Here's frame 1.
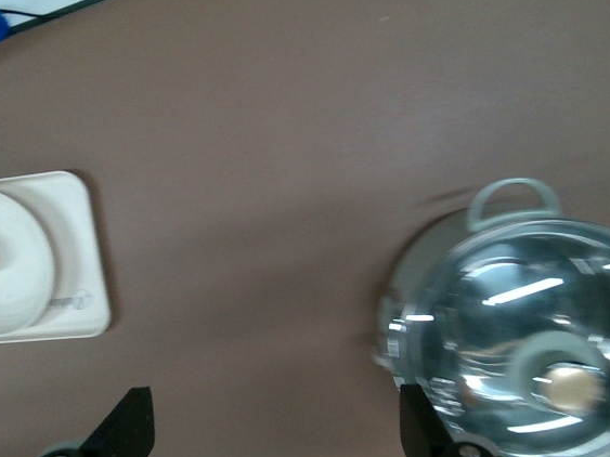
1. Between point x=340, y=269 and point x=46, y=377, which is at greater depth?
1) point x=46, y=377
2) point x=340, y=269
1
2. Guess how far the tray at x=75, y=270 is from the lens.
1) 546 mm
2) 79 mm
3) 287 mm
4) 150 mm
1
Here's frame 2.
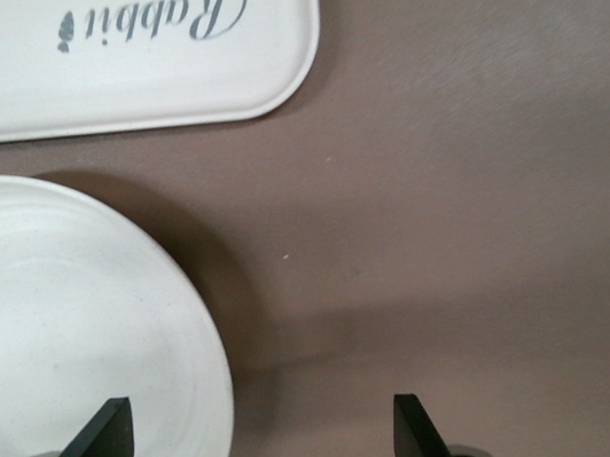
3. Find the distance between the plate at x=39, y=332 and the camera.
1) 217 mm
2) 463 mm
1
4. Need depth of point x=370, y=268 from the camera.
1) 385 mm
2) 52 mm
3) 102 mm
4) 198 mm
4
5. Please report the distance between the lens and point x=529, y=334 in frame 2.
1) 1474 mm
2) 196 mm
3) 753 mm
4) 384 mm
2
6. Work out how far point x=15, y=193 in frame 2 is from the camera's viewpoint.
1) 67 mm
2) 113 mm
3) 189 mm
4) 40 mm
3
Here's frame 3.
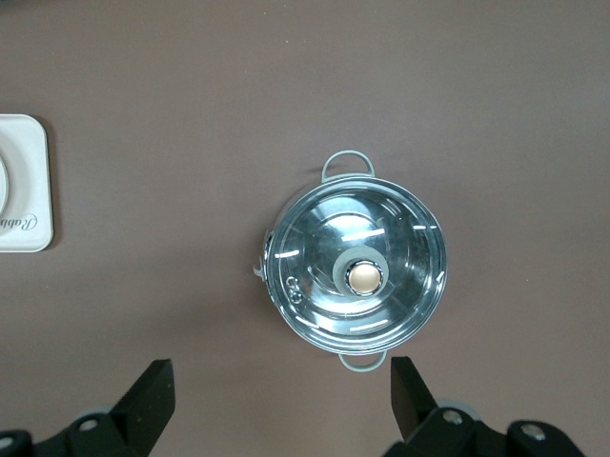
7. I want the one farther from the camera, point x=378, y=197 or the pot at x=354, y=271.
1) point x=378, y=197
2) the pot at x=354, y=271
1
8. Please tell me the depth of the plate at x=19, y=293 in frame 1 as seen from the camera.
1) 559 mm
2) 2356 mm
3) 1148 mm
1
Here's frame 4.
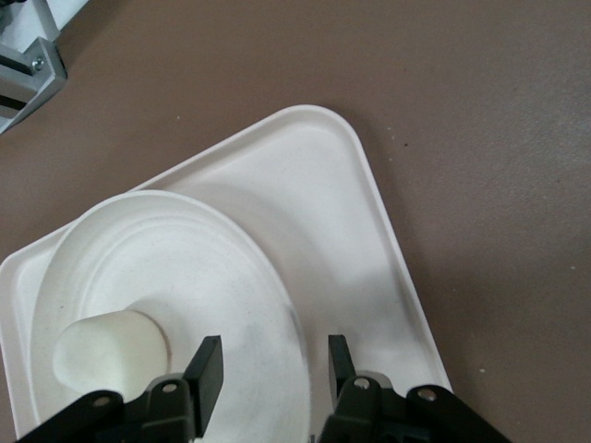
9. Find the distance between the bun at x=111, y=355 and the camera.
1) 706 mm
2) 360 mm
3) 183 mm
3
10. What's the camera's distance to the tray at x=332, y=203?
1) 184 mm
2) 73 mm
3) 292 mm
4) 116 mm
1
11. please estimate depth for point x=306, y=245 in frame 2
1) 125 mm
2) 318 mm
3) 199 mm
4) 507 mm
3
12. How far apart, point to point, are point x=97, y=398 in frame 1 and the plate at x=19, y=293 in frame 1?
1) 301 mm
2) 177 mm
2
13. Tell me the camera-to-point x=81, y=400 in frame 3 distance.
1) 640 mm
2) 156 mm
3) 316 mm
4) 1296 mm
1
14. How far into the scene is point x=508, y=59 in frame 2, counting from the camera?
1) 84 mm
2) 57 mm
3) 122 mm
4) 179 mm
4
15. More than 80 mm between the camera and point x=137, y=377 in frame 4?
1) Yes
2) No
1
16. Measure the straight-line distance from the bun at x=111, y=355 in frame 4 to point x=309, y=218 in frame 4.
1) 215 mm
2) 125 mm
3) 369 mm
2
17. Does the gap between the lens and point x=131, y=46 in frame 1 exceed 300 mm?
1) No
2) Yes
2
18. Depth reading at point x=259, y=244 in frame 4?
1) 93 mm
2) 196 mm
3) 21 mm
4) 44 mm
2
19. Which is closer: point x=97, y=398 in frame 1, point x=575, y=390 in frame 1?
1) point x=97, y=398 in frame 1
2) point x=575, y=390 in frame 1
2
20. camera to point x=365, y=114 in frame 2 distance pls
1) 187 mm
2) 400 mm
1
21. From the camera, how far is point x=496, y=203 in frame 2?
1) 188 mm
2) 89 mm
1
